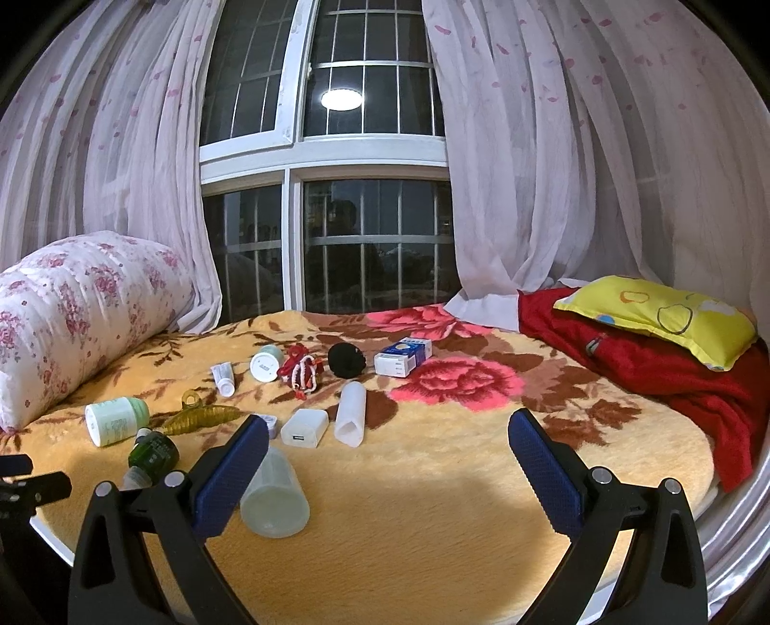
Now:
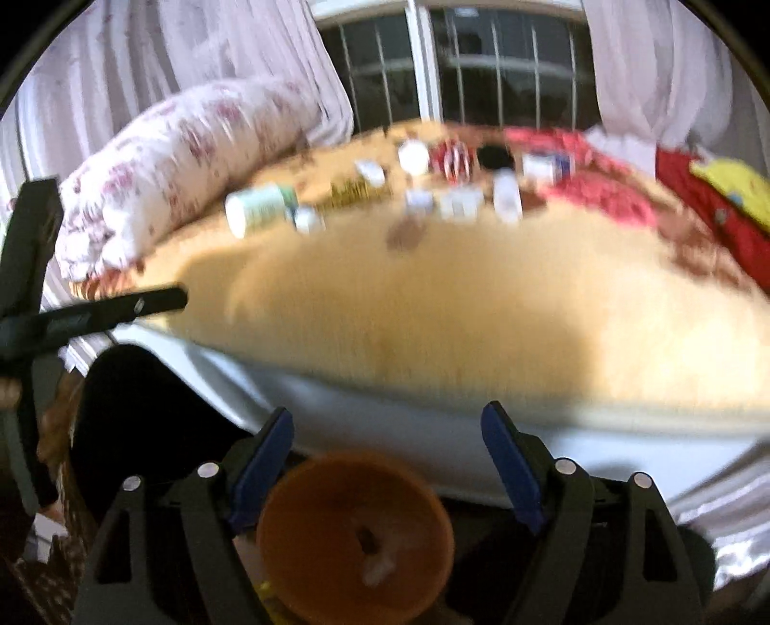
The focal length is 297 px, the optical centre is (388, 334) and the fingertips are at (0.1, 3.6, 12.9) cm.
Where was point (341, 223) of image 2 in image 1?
[183, 453]
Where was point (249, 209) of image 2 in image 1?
[102, 423]
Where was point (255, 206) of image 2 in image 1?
[108, 421]
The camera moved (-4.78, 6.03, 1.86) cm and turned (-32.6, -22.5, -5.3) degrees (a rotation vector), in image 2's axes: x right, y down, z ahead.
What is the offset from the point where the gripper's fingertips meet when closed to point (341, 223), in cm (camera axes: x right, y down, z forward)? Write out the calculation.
Match in image 1: (183, 453)
Lens distortion: too large to triangulate
Depth: about 26.2 cm
Right of the camera: about -4.4 cm
Down from the camera: about -10.3 cm
From the fingertips = (right, down, depth) - fingertips = (-4.4, -10.3, 26.2) - (0.1, 3.6, 12.9) = (-4.5, -13.9, 13.3) cm
Is that point where the fingertips would close? no
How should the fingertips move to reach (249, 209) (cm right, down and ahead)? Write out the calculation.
Match in image 1: (102, 423)
Lens distortion: too large to triangulate
Depth: about 26.7 cm
Right of the camera: about -14.5 cm
Down from the camera: about -13.1 cm
From the fingertips = (right, down, depth) - fingertips = (-14.5, -13.1, 26.7) - (0.1, 3.6, 12.9) = (-14.6, -16.7, 13.8) cm
Is that point where the fingertips would close? no
